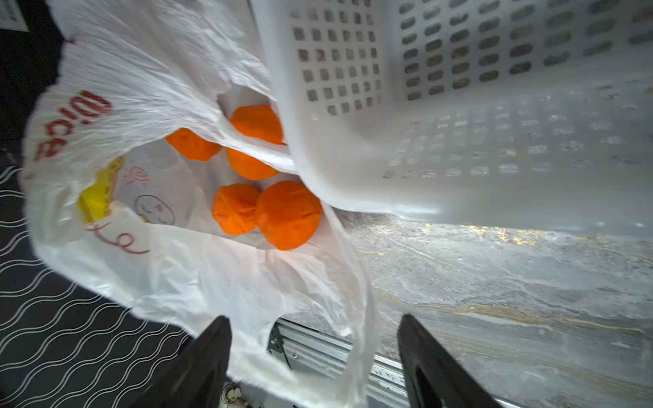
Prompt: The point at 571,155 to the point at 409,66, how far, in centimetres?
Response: about 12.2 centimetres

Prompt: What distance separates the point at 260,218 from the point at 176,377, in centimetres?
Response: about 19.3 centimetres

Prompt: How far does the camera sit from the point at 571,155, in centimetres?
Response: about 9.8 centimetres

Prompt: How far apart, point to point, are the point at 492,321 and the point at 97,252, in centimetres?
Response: about 37.5 centimetres

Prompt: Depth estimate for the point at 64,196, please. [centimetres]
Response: about 18.9 centimetres

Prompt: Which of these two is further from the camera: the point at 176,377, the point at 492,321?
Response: the point at 492,321

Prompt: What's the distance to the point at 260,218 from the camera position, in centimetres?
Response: about 25.4 centimetres

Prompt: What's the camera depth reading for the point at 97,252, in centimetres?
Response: about 21.4 centimetres

